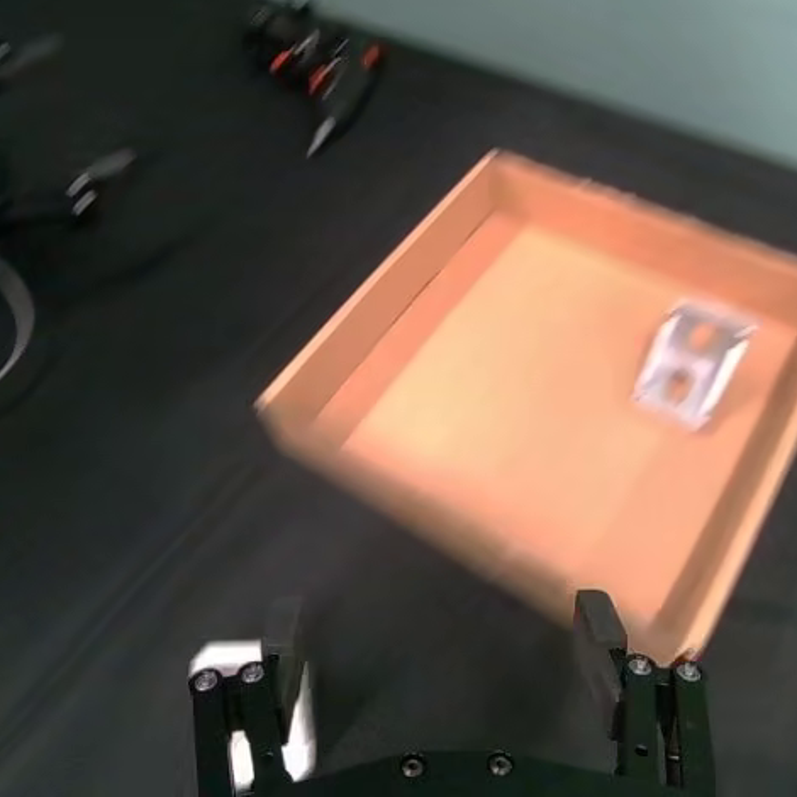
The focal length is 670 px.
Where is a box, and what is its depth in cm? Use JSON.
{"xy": [460, 397], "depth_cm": 33.6}
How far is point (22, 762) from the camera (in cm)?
25.8
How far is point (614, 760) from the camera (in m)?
0.243
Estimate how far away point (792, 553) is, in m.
0.281
